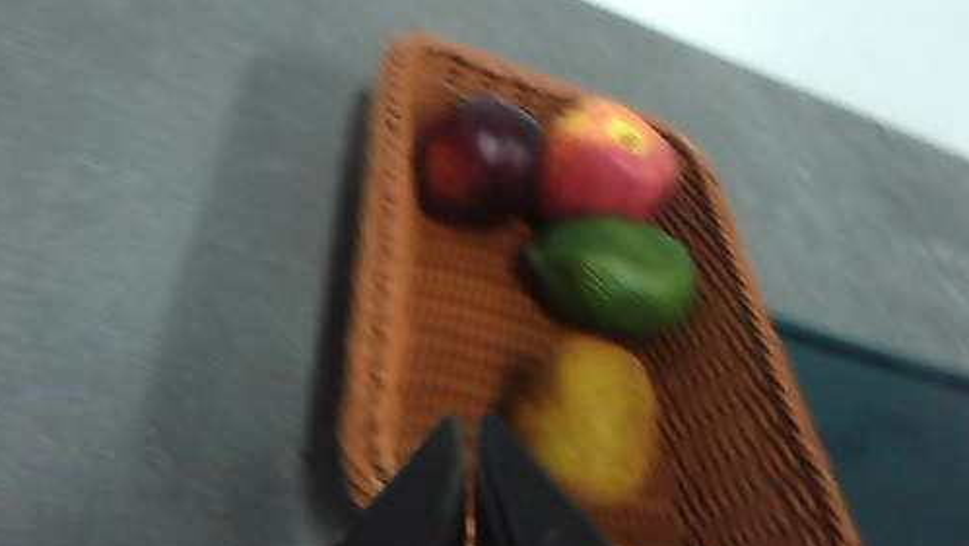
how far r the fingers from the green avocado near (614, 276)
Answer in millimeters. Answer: Close to 276 mm.
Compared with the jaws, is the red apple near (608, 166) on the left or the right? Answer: The answer is right.
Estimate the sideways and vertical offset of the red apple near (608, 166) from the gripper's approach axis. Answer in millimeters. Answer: It's 65 mm right and 48 mm down in the gripper's frame.
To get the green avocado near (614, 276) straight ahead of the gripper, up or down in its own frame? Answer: Move the gripper down.
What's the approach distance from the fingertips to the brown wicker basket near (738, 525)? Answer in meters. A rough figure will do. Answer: Approximately 0.18 m.
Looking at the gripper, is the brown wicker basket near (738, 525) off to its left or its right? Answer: My answer: right.
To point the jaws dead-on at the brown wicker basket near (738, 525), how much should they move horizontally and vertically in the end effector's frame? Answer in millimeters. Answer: Shift 105 mm right and 161 mm down.
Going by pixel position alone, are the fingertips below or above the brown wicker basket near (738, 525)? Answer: The fingertips appear above the brown wicker basket near (738, 525) in the picture.
